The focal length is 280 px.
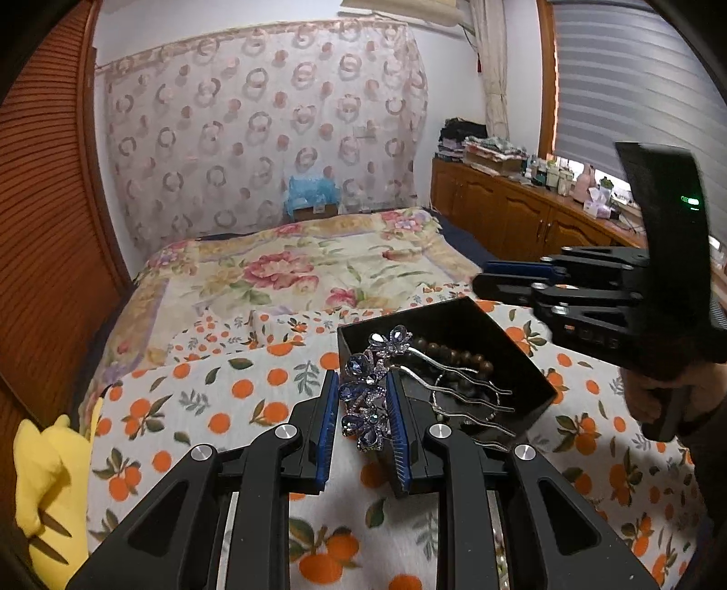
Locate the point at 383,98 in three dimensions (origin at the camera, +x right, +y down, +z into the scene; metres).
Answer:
(0.144, -1.483, 1.559)

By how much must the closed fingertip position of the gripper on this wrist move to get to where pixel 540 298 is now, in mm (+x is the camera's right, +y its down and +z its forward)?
(97, -41, 1)

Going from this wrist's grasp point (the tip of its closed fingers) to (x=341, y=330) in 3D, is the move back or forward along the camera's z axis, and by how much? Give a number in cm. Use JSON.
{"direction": "forward", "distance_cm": 8.3}

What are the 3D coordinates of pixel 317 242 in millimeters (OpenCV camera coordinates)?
(-195, -284, 1157)

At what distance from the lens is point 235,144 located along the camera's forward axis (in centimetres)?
145.6

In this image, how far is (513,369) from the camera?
0.204m

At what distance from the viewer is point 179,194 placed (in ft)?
4.872

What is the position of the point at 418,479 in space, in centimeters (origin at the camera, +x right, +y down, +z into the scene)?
(1.5, 4.5, 6.3)

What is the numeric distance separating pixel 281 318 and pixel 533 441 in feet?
2.050

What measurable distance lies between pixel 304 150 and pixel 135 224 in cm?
134.1

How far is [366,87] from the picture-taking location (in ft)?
4.877

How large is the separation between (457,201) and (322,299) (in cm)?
154.3

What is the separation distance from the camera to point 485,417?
0.201 m

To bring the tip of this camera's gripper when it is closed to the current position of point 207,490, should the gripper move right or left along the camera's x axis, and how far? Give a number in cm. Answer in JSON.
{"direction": "left", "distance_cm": 3.9}

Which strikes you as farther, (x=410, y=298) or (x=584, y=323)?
(x=410, y=298)

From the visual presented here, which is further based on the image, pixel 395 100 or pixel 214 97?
pixel 395 100

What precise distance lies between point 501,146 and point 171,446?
191.0cm

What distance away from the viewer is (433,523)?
0.146 m

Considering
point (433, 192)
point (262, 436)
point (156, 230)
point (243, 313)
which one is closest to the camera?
point (262, 436)

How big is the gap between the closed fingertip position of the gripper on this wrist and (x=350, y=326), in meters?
0.090

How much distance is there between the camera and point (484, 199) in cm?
159.8

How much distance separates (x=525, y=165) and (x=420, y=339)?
187.2 cm

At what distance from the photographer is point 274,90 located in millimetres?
1333

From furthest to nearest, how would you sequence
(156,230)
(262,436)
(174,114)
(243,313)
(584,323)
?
(156,230) > (174,114) > (243,313) > (584,323) > (262,436)

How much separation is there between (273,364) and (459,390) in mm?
173

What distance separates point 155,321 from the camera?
2.193ft

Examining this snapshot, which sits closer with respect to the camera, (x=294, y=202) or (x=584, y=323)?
(x=584, y=323)
